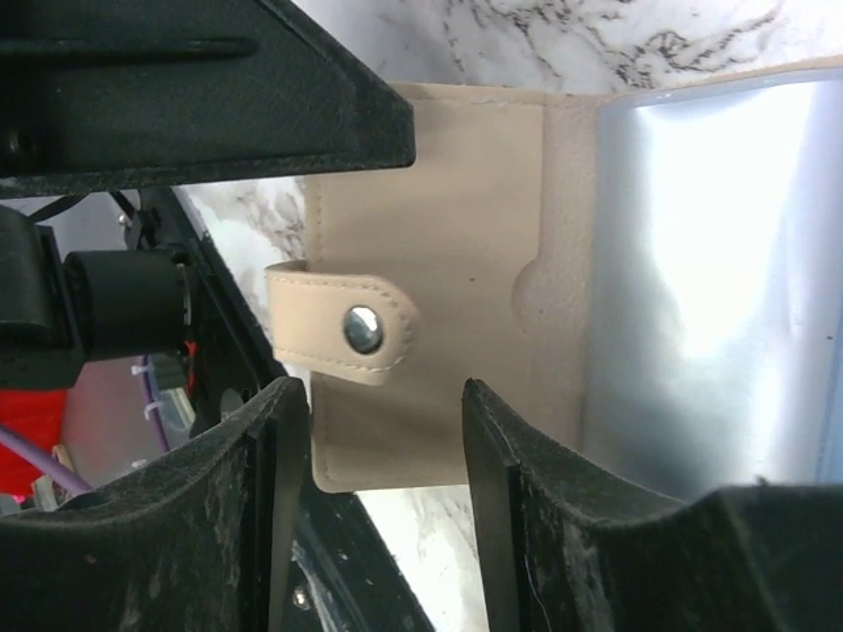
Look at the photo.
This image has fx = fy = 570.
Operator: The tan bifold card holder seen at 439,282 closer than 1 centimetre to the fingertips? Reply YES or NO.
Robot: NO.
